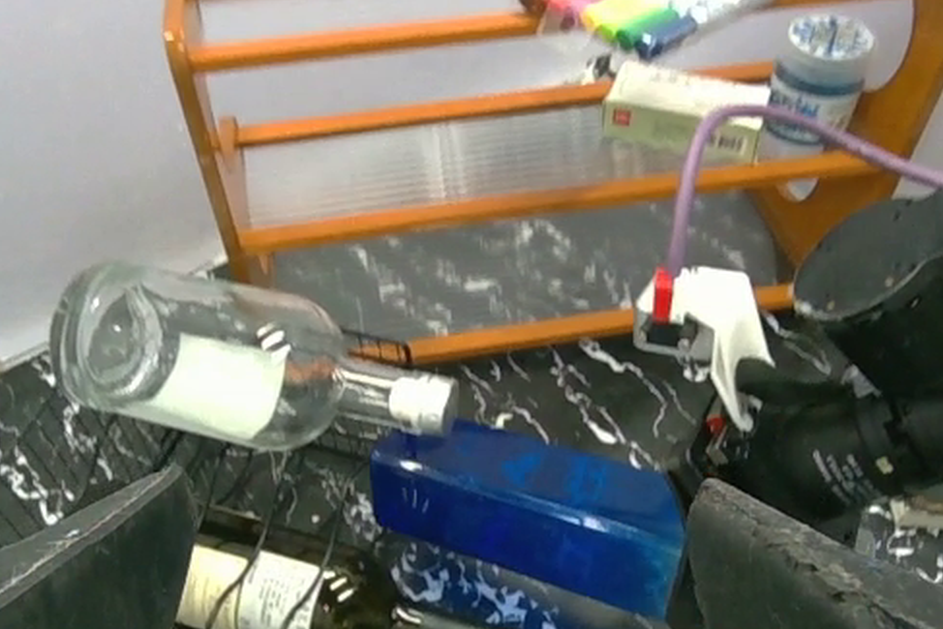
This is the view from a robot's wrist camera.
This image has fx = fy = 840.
1. How far is it, along the gripper's heading, from the fingertips to the blue wine bottle located at (545,509)? In cm, please.
15.2 cm
2. how far do the fingers have to go forward to get to the white label located at (283,581)
In cm, please.
14.2 cm
3. Gripper needs to go left or right to reach the white label located at (283,581)?
left
